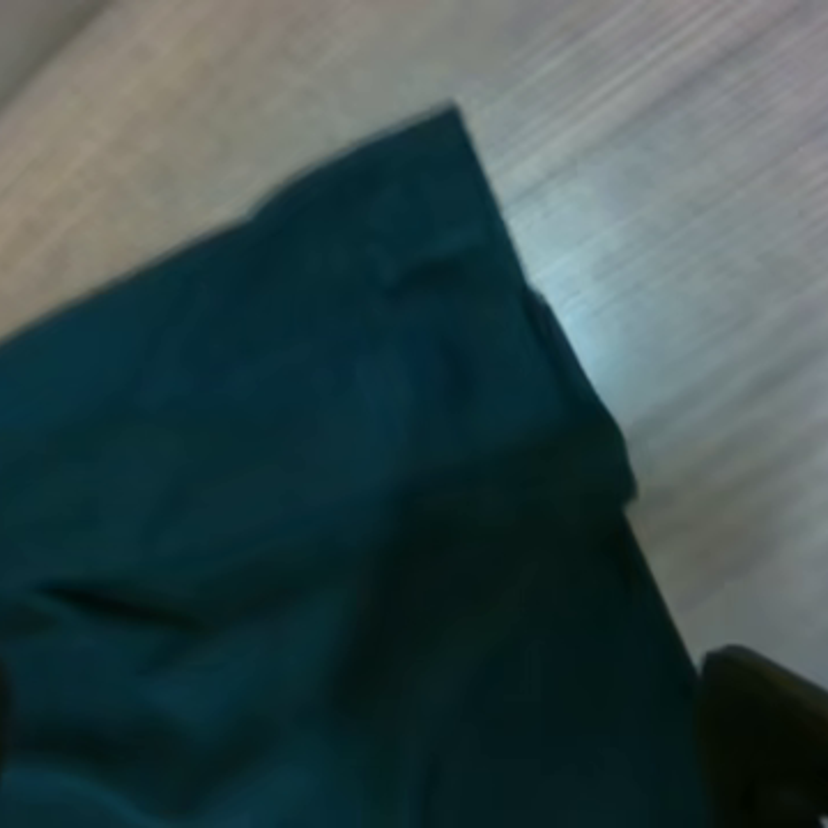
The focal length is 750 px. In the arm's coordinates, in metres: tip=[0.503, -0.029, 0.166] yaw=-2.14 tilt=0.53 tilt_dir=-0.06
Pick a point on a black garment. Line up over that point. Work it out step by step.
Black garment: pixel (256, 495)
Going straight down, the gripper lands at: (487, 527)
Offset right in the image ≈ -0.086 m
Offset up in the image ≈ 0.009 m
Image right, in the arm's axes = (cos(yaw), sin(yaw)) = (cos(-2.14), sin(-2.14)) = (-0.539, -0.842)
Image up, in the arm's axes = (-sin(yaw), cos(yaw)) = (0.842, -0.539)
Move = offset right × image right + offset up × image up = -0.086 × (-0.539, -0.842) + 0.009 × (0.842, -0.539) = (0.054, 0.068) m
Goal = tip + move = (0.503, -0.029) + (0.054, 0.068) = (0.557, 0.039) m
Length of the move = √(0.054² + 0.068²) = 0.087 m
Lined up before the move (within 0.02 m)? 0.087 ≥ 0.02, so no
